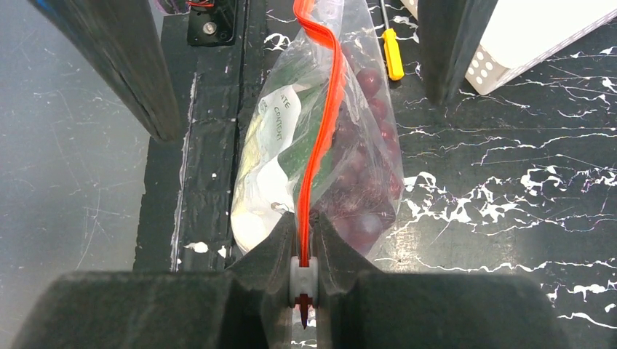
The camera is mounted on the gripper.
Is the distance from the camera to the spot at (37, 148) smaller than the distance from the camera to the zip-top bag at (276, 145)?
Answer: Nope.
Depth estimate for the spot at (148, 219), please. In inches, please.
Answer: 15.7 in, roughly.
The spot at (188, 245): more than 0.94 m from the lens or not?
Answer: Nope.
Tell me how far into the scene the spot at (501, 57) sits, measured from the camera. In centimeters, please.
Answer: About 29.5 cm from the camera.
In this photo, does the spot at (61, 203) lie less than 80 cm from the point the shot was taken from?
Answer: Yep.
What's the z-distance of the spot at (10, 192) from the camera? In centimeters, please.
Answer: That's 43.6 cm.
